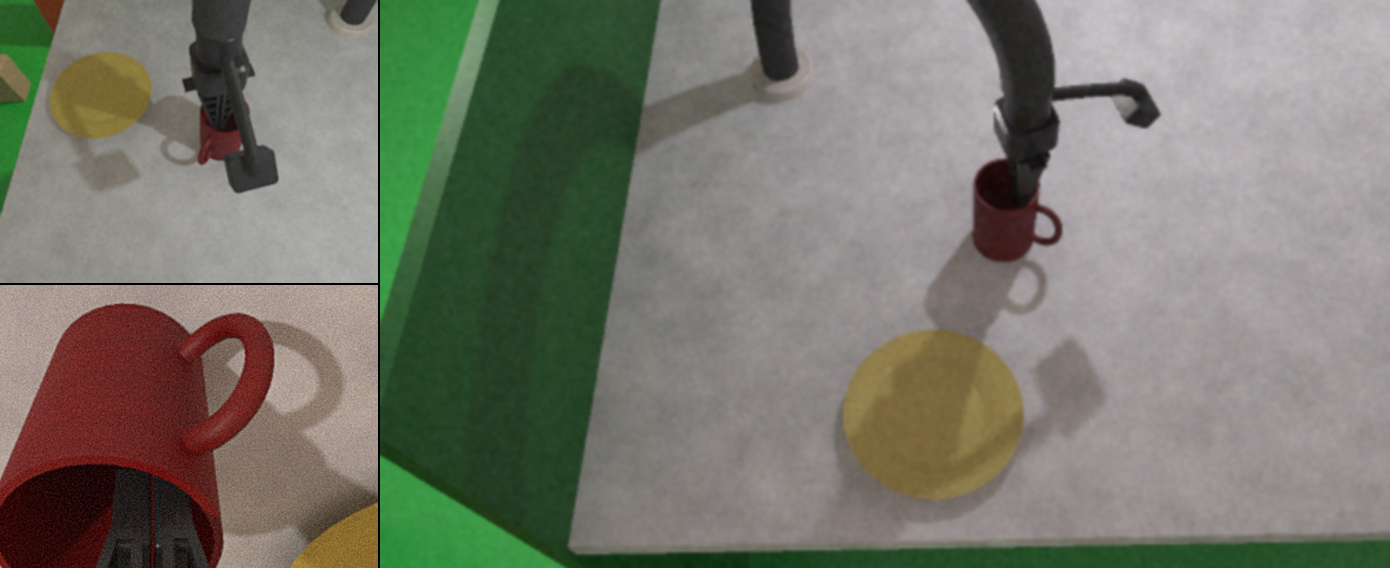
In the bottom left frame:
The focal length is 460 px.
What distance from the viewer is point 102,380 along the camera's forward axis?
160 millimetres

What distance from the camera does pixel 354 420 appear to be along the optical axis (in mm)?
261

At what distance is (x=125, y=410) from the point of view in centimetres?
14.6

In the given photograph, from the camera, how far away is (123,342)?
183 millimetres

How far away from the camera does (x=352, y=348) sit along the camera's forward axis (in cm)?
23.4

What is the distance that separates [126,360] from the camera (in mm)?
172

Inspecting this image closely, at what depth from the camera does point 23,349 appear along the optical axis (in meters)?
0.227

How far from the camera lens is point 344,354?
236mm

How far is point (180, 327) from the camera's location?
21.9 centimetres
